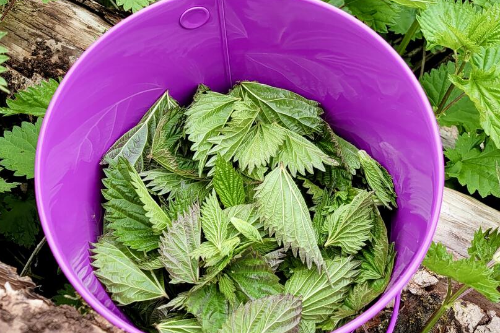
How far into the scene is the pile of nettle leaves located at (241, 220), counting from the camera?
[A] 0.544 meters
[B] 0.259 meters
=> A
